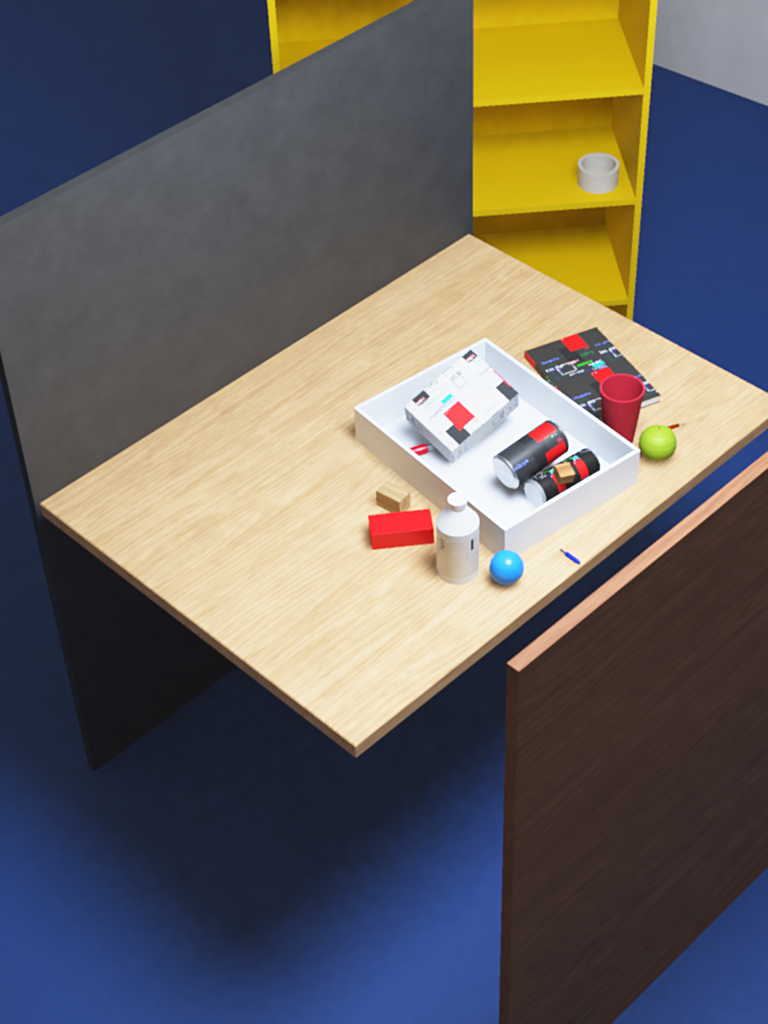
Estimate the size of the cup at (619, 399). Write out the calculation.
Actual size ≈ 10.0 cm
Edge pixels: (613, 430), (625, 374)
Apparent size = sqrt((625 - 613)^2 + (430 - 374)^2) = 57 px
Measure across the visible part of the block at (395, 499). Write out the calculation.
Actual size ≈ 6.2 cm
Edge pixels: (376, 490), (409, 506)
Apparent size = sqrt((409 - 376)^2 + (506 - 490)^2) = 37 px
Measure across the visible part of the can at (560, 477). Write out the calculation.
Actual size ≈ 14.1 cm
Edge pixels: (527, 497), (597, 456)
Apparent size = sqrt((597 - 527)^2 + (497 - 456)^2) = 81 px
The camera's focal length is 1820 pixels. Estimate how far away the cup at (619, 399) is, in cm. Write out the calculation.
Distance from the camera = focal length * actual size / apparent size = 1820 * 10.0 / 57 = 319.3 cm
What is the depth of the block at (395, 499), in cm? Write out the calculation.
Distance from the camera = focal length * actual size / apparent size = 1820 * 6.2 / 37 = 305.0 cm
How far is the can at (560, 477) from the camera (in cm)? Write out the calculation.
Distance from the camera = focal length * actual size / apparent size = 1820 * 14.1 / 81 = 316.8 cm
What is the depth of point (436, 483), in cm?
305.5
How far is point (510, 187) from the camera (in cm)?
406.8
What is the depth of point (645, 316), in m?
4.633
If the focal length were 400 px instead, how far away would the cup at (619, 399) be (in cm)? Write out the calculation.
Distance from the camera = focal length * actual size / apparent size = 400 * 10.0 / 57 = 70.2 cm
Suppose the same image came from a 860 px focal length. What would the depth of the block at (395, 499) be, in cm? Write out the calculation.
Distance from the camera = focal length * actual size / apparent size = 860 * 6.2 / 37 = 144.1 cm
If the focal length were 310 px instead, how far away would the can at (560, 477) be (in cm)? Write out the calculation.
Distance from the camera = focal length * actual size / apparent size = 310 * 14.1 / 81 = 54.0 cm
